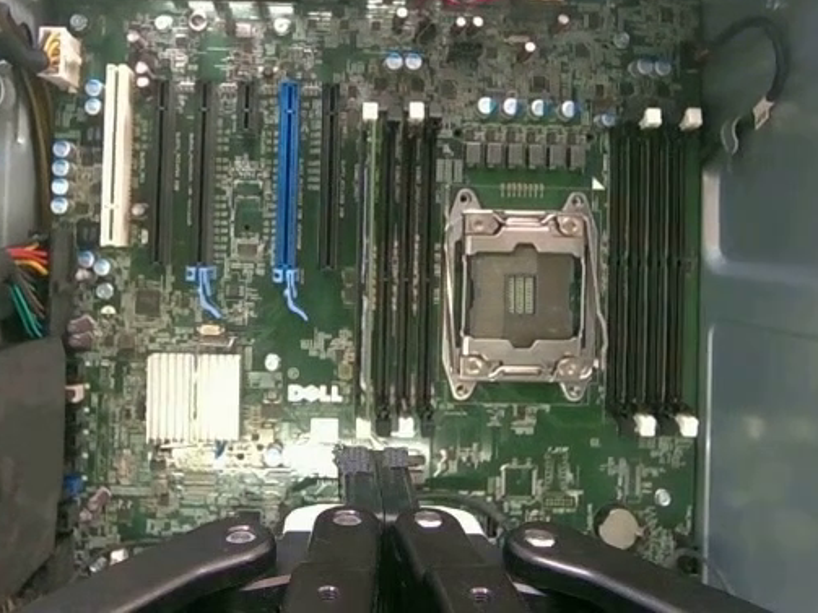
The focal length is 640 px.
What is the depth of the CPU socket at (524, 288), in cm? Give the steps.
True span: about 8.3 cm
Endpoints: (524, 210), (524, 381)
Span in pixels = 381 - 210 = 171 px
Depth = focal length * true span / span in pixels = 640 * 8.3 / 171 = 31.1 cm
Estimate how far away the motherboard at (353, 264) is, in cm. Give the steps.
True span: about 30.4 cm
Endpoints: (81, 262), (697, 268)
Span in pixels = sqrt((697 - 81)^2 + (268 - 262)^2) = 616 px
Depth = focal length * true span / span in pixels = 640 * 30.4 / 616 = 31.6 cm
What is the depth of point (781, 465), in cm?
26.2
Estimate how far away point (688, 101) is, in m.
0.32
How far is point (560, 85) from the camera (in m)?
0.32
